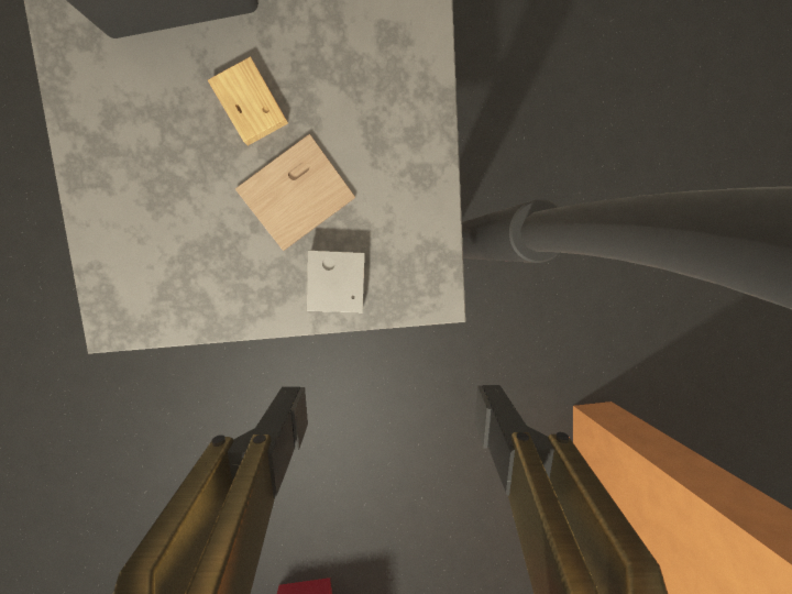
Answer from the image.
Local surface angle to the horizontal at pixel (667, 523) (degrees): 90
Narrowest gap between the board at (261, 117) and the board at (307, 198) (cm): 3
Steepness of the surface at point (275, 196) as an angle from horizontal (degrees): 0
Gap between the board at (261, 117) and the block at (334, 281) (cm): 16
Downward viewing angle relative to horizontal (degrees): 81
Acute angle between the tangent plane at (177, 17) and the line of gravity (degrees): 0
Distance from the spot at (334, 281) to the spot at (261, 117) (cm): 23
